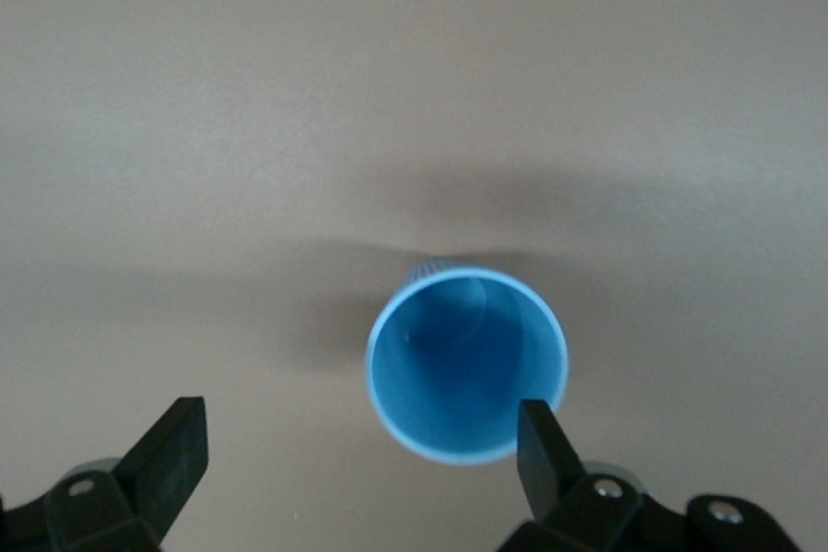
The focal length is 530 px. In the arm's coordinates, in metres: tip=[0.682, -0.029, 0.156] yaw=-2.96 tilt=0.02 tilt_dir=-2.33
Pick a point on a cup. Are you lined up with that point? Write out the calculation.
Cup: at (466, 362)
Where the gripper would land: (367, 376)
Gap right in the image ≈ 0.052 m
Gap up in the image ≈ -0.021 m (measured in the arm's xy plane; from this camera angle, the point appears above the landing spot)
Image right, in the arm's axes = (cos(yaw), sin(yaw)) = (cos(-2.96), sin(-2.96)) = (-0.984, -0.181)
Image up, in the arm's axes = (-sin(yaw), cos(yaw)) = (0.181, -0.984)
Move = gap right * image right + gap up * image up = 0.052 * (-0.984, -0.181) + (-0.021) * (0.181, -0.984) = (-0.055, 0.011) m
Target = tip + move = (0.682, -0.029) + (-0.055, 0.011) = (0.627, -0.018) m
Length of the move = sqrt((-0.055)^2 + 0.011^2) = 0.056 m
Lined up (within 0.02 m)? 0.056 >= 0.02, so no
